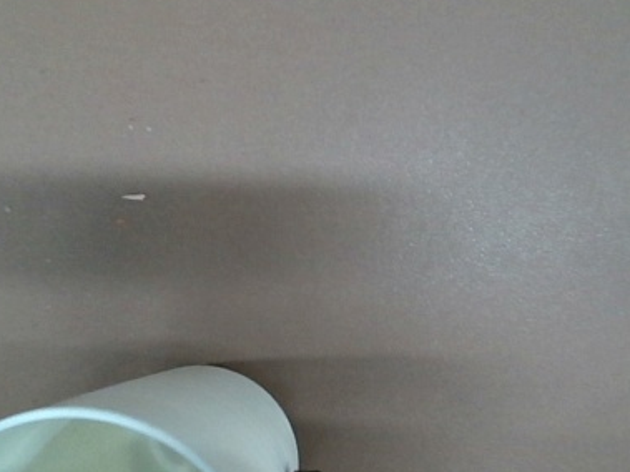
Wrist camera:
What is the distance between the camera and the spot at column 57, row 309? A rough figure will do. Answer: roughly 196 millimeters
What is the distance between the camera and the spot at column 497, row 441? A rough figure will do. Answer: roughly 193 millimeters
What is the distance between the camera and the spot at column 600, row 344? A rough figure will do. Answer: roughly 192 millimeters
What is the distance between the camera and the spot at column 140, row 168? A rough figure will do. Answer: roughly 195 millimeters
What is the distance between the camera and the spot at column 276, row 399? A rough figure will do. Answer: roughly 194 millimeters
